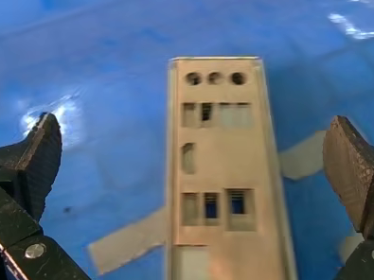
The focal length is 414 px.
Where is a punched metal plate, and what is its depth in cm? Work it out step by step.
Pixel: (226, 186)
Edge pixels: (166, 177), (280, 177)
Apparent size = 280 − 166 = 114 px
Real size ≈ 5.4 cm
Distance = focal length × real size ÷ apparent size = 414 × 5.4 ÷ 114 = 19.6 cm
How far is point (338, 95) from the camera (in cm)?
24.9
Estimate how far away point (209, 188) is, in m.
0.191
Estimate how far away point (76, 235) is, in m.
0.201
